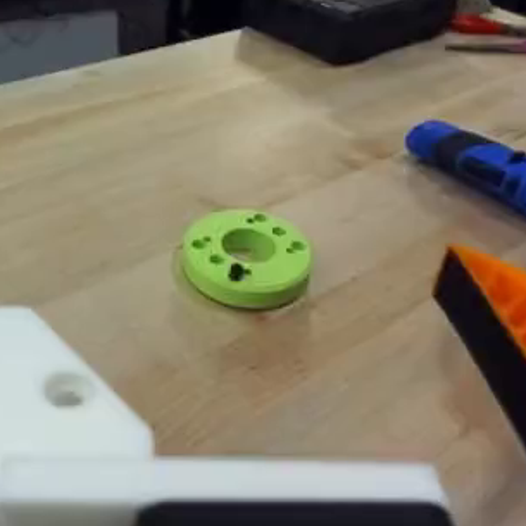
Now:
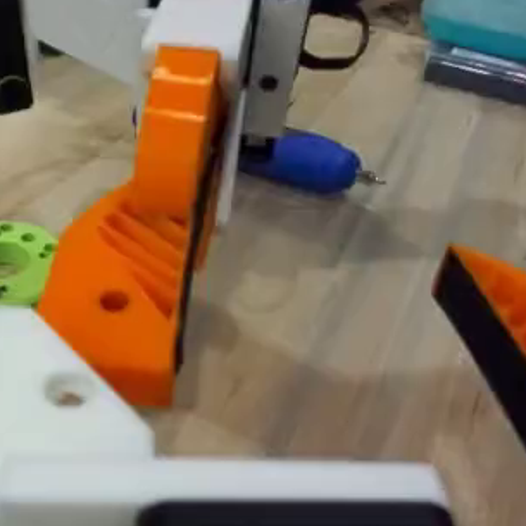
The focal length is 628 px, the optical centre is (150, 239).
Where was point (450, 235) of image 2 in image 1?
out of view
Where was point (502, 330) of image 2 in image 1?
on the gripper
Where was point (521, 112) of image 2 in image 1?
out of view
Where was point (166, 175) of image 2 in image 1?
moved
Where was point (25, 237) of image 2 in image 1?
[275, 230]
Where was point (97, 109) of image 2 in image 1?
[370, 124]
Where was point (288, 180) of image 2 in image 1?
out of view
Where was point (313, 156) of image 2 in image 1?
out of view
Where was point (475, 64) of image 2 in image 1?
out of view
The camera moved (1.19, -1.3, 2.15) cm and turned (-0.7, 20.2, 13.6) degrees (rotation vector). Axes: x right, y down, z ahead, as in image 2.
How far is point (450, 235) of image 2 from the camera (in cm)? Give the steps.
Same point in image 1: out of view, so can't triangulate
Estimated depth ≈ 50.3 cm
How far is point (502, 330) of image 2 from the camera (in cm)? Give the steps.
Same point in image 1: it moves with the camera, so can't triangulate
Estimated depth ≈ 14.2 cm
